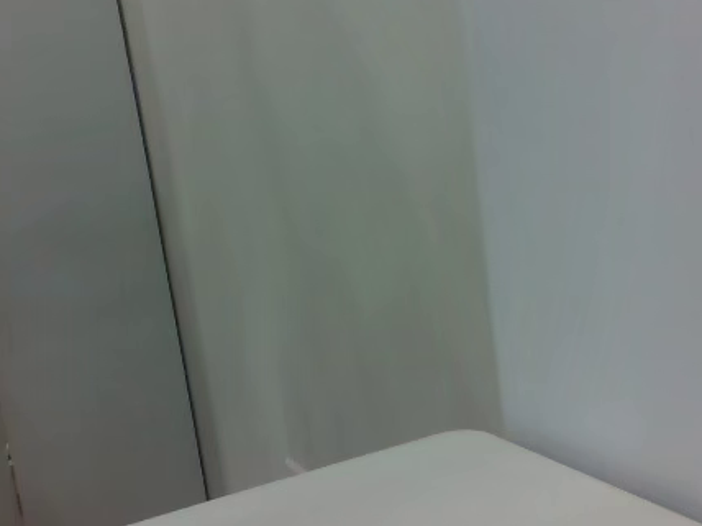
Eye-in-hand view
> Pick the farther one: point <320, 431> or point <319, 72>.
point <320, 431>
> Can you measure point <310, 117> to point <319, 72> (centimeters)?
around 6cm
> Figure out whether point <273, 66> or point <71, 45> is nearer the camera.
point <273, 66>
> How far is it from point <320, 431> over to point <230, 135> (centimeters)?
around 46cm
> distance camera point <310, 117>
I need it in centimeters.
around 124cm
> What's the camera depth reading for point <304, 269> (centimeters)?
around 136cm
